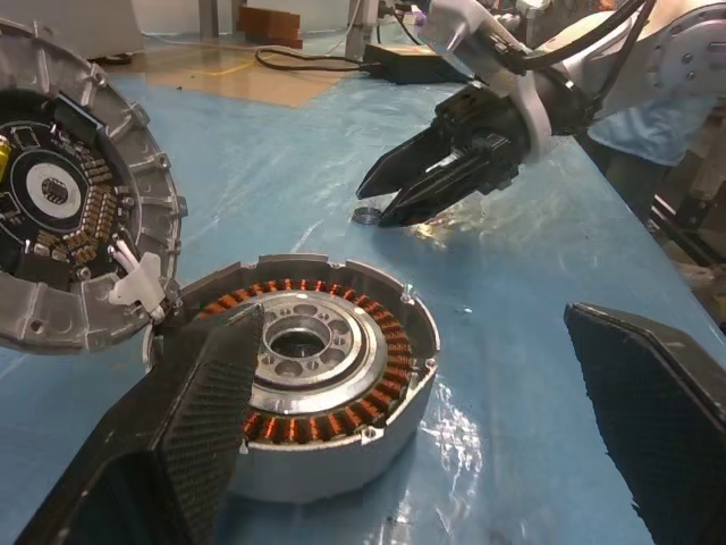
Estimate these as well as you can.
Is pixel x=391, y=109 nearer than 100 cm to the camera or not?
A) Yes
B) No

A

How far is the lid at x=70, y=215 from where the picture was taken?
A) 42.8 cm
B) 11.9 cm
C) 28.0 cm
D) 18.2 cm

B

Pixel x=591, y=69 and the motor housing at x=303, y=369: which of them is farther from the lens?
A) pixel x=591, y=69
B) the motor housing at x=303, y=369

A

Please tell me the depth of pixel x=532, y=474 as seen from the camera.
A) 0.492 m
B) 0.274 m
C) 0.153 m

C

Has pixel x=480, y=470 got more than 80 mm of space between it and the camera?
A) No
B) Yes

B

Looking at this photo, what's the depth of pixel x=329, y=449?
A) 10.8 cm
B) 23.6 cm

A

